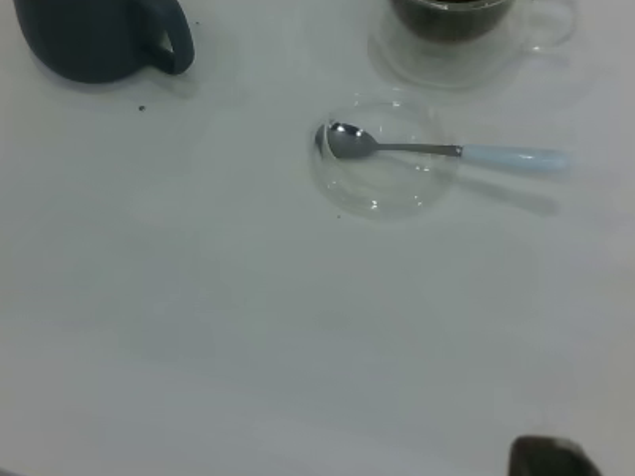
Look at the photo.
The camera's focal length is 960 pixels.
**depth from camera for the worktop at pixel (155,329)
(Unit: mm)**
515 millimeters from the camera.

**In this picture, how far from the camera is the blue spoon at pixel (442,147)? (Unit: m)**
Its depth is about 0.581 meters.

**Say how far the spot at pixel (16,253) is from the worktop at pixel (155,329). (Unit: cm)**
About 9.6 centimeters, straight-line.

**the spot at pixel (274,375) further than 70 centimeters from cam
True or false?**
false

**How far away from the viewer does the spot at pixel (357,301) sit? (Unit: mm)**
Maybe 526 millimeters.

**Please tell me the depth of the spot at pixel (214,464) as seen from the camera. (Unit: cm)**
47.7 centimeters from the camera.

